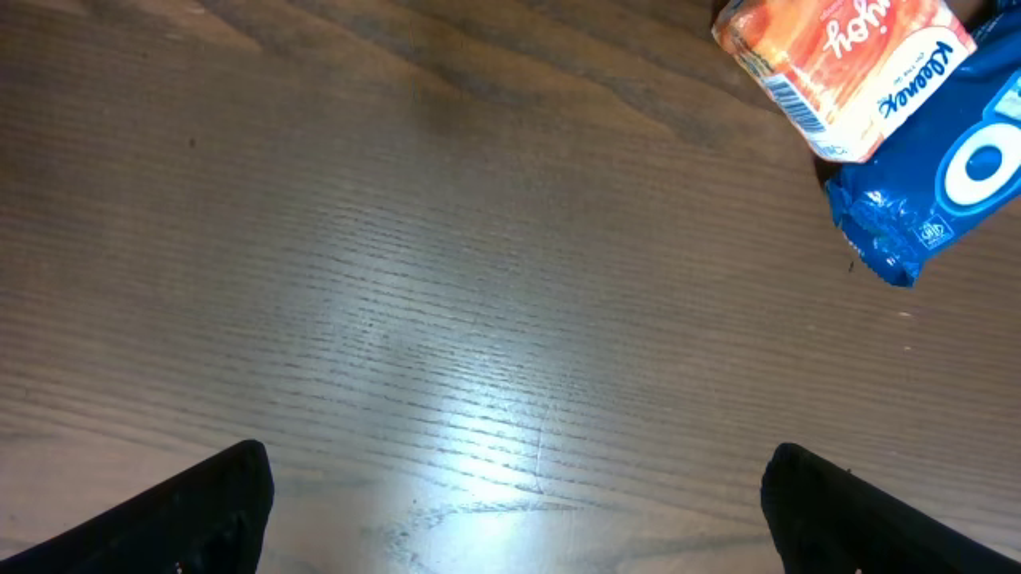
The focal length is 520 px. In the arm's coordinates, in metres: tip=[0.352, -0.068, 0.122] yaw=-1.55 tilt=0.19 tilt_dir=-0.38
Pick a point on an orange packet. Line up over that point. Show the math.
Orange packet: at (849, 58)
Going straight down, the gripper lands at: (488, 278)
Gap right in the image ≈ 0.123 m
Gap up in the image ≈ 0.086 m
Image right, in the arm's axes = (cos(yaw), sin(yaw)) = (cos(-1.55), sin(-1.55)) = (0.021, -1.000)
Image up, in the arm's axes = (-sin(yaw), cos(yaw)) = (1.000, 0.021)
Move = gap right × image right + gap up × image up = 0.123 × (0.021, -1.000) + 0.086 × (1.000, 0.021) = (0.089, -0.121) m
Target = tip + move = (0.352, -0.068) + (0.089, -0.121) = (0.441, -0.189) m
Length of the move = √(0.089² + (-0.121)²) = 0.150 m
Lined up to begin with (within 0.02 m)? 0.150 ≥ 0.02, so no
